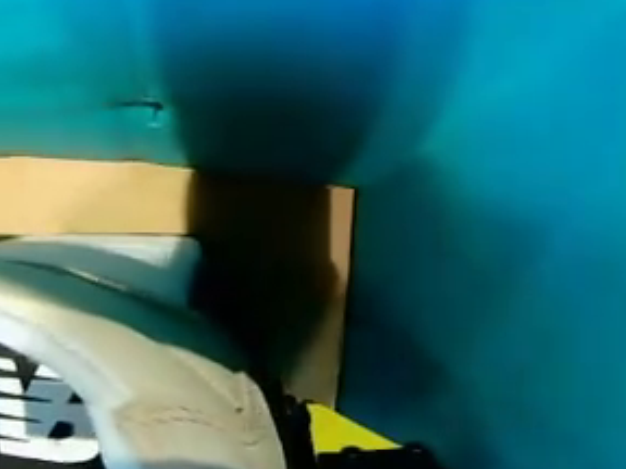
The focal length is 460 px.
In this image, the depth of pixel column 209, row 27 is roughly 64 mm.
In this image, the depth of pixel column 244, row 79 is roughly 82 mm.
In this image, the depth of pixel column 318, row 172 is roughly 145 mm.
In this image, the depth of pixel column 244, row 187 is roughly 155 mm.
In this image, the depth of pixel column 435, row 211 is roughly 102 mm.
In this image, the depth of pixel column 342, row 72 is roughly 78 mm.
